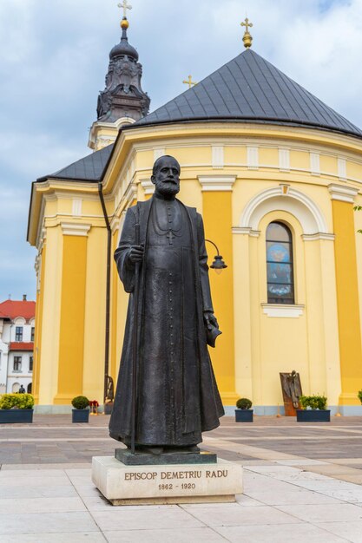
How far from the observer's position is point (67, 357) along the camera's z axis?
26.0 m

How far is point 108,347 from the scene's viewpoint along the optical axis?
26.2 m

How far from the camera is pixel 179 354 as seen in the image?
5.86m

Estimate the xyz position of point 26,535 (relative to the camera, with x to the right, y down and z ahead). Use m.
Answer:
(-1.03, 1.75, 4.13)

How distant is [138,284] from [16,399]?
528 inches

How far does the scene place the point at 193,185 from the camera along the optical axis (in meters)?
22.2

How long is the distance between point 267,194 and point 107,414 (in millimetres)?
10396

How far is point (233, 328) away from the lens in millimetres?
21109

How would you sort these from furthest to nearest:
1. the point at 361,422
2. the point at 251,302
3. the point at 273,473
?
the point at 251,302, the point at 361,422, the point at 273,473

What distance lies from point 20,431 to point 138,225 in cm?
1048

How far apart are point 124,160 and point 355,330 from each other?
11040 mm

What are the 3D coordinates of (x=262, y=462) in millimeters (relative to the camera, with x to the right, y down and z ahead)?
(1105, 2592, 8422)

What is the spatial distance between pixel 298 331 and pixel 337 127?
7.65 metres

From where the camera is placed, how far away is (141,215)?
6.28m

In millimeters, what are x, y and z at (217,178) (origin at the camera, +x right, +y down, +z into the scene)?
(1296, -3317, 22109)

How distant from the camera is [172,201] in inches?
253

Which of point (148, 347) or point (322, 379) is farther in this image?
point (322, 379)

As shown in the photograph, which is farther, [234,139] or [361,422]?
[234,139]

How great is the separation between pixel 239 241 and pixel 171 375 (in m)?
16.3

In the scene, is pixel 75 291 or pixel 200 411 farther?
pixel 75 291

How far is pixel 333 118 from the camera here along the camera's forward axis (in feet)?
82.5

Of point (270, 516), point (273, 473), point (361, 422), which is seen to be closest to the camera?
point (270, 516)

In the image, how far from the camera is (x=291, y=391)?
2106 centimetres
